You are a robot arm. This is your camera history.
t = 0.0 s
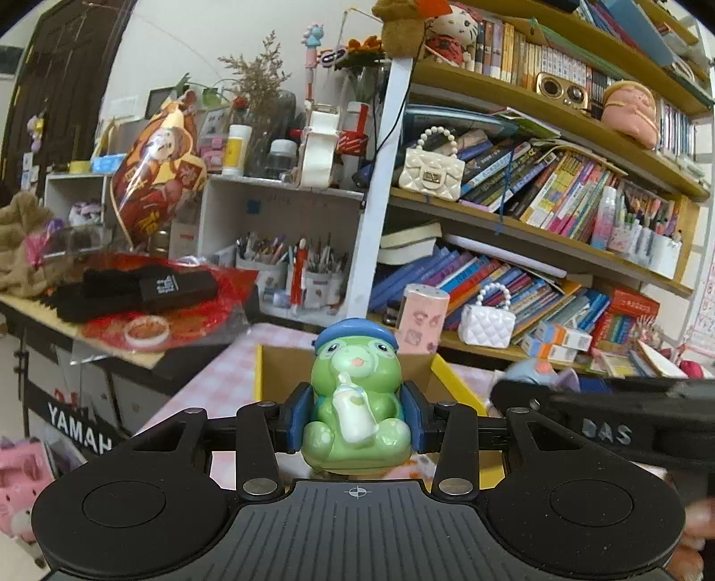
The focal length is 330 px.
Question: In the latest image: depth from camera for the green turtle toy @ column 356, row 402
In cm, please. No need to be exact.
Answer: 12 cm

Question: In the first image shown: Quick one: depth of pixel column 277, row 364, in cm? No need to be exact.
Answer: 38 cm

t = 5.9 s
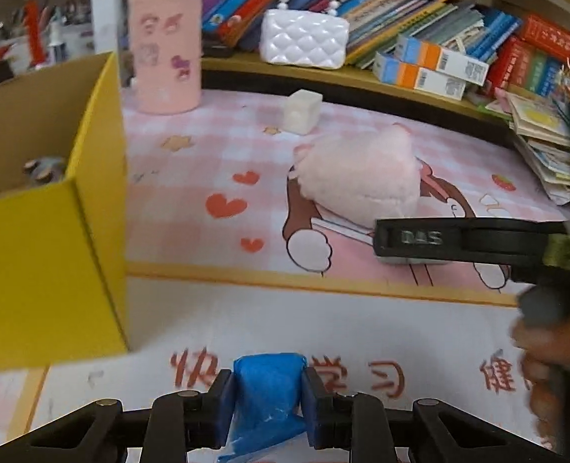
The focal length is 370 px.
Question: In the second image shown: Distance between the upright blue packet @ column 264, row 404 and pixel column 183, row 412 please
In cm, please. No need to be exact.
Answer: 4 cm

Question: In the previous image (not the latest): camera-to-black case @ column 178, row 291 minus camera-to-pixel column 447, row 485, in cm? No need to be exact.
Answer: 50 cm

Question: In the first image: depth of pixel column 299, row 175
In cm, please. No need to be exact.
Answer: 56 cm

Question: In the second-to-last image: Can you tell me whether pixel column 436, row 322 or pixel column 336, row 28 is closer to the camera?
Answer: pixel column 436, row 322

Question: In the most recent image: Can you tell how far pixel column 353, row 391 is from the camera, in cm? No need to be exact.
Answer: 19 cm

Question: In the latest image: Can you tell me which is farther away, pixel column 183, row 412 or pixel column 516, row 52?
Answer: pixel column 516, row 52

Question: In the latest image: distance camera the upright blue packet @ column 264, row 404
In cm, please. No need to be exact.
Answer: 12 cm

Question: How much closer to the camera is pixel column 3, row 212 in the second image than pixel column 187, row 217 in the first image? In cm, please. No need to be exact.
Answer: 65 cm

